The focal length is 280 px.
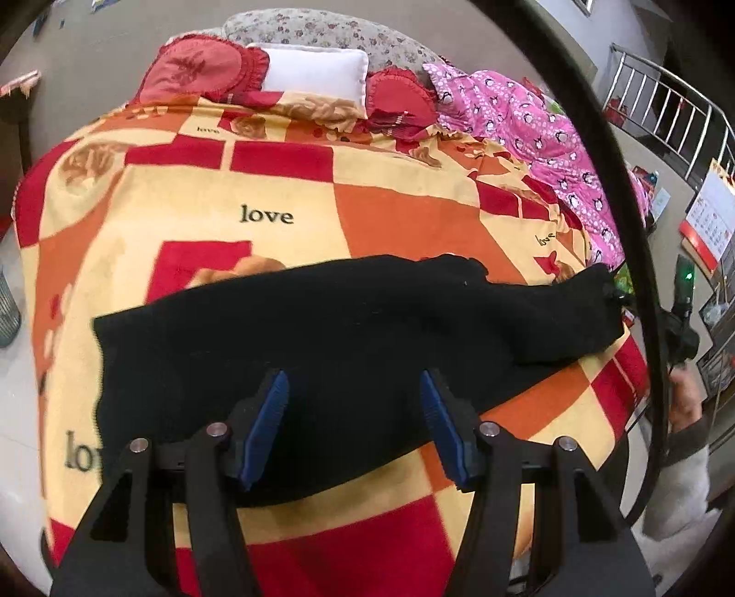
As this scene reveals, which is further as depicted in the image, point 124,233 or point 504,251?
point 504,251

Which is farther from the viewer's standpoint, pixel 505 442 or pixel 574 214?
pixel 574 214

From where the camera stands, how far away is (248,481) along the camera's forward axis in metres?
0.062

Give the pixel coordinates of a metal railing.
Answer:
[661,120]

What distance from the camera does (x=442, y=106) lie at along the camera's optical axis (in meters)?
0.828

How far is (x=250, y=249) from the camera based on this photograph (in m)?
0.232

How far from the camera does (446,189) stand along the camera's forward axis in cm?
37.6

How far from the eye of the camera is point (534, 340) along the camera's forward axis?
216 mm

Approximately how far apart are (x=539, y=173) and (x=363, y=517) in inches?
47.37

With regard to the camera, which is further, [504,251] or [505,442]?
[504,251]

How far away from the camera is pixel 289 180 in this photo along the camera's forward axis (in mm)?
290

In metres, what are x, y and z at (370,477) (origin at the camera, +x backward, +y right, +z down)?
(-0.139, 0.010, 0.101)

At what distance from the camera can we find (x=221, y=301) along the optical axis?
0.154 meters

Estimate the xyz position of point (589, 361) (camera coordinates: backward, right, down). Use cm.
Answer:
(-27.1, 31.2, 8.0)

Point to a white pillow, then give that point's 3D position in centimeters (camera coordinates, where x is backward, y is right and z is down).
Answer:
(317,74), at (-63.0, -10.7, -66.3)

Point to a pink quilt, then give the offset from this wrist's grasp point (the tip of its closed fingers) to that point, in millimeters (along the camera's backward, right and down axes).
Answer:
(542,133), offset (-673, 762, -707)

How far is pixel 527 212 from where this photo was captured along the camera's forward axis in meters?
0.471

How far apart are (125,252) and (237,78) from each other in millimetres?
695

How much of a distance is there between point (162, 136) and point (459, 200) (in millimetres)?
559
